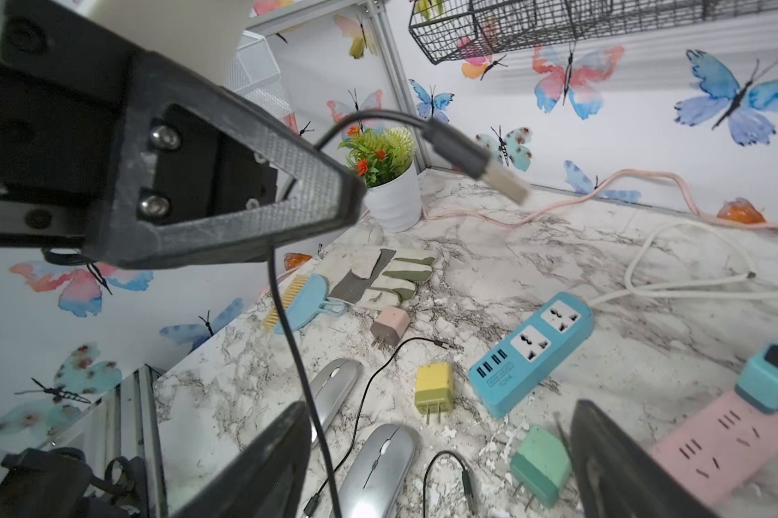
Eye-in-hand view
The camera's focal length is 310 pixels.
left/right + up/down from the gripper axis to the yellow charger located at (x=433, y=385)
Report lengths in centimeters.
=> To center the yellow charger located at (x=433, y=385) on the tool axis, the gripper moves 0.1 cm to the left and 20.3 cm down.
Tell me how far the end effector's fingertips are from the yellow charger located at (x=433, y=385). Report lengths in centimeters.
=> The straight-line distance between the gripper tips and the yellow charger located at (x=433, y=385) is 27.6 cm.
